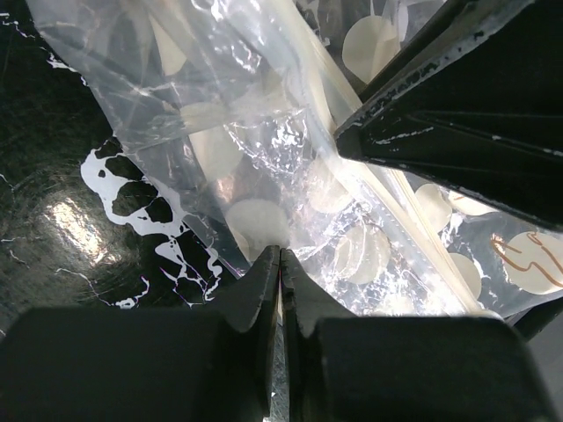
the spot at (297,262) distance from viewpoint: 5 in
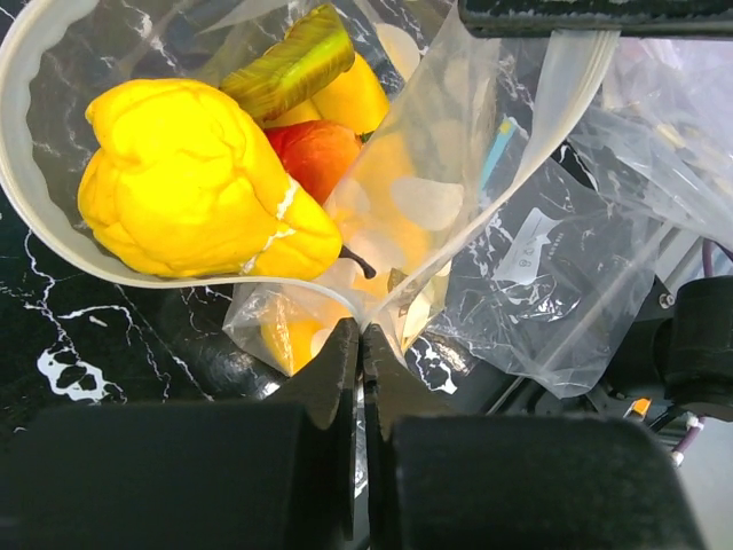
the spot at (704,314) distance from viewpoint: 11 in
